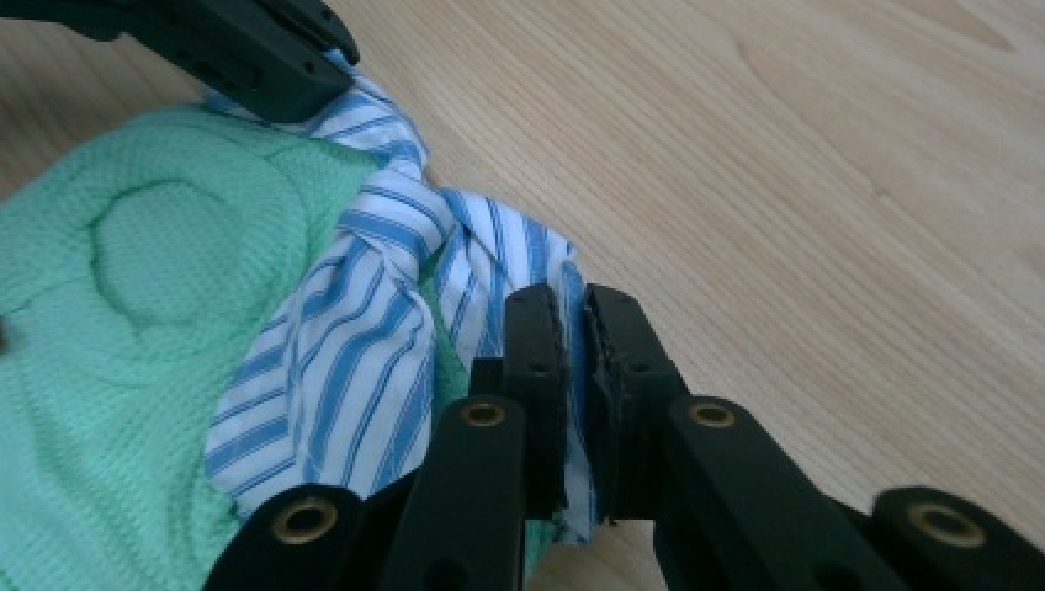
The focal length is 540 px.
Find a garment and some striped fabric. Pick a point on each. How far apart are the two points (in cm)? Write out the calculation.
Garment: pixel (163, 237), depth ≈ 13.1 cm
Striped fabric: pixel (324, 412), depth ≈ 8.9 cm
Offset in the image plane ≈ 6.5 cm
Depth offset = 13.1 − 8.9 = 4.2 cm
Straight-line distance = √(offset in the image plane² + depth offset²) = √(6.5² + 4.2²) = 7.7 cm
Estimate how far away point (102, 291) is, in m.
0.13
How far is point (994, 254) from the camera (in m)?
0.13
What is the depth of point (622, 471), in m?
0.07
